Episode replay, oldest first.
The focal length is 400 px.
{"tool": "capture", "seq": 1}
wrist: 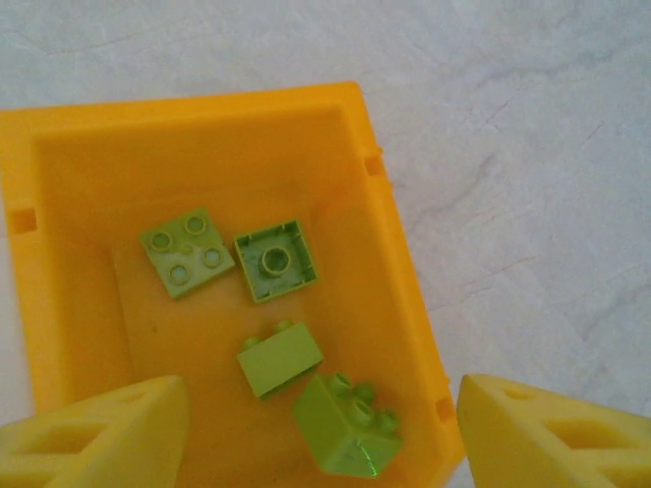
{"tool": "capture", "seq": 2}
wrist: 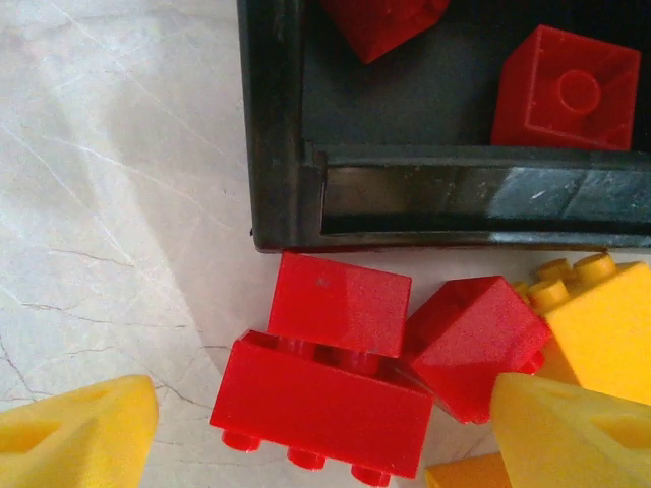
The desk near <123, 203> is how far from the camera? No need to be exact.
~121 mm.
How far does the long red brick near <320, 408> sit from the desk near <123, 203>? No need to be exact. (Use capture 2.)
~84 mm.
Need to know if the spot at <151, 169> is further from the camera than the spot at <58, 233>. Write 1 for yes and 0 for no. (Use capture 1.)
1
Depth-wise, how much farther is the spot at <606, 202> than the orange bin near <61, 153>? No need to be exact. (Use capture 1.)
~147 mm.
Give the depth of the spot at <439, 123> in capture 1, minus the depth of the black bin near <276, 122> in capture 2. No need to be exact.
172 mm.
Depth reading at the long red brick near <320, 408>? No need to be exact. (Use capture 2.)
~89 mm.
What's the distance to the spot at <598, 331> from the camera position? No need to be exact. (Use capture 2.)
~97 mm.
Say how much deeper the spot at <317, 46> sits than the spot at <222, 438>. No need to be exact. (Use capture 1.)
~53 mm.
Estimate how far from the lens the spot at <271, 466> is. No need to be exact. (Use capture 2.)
~115 mm.
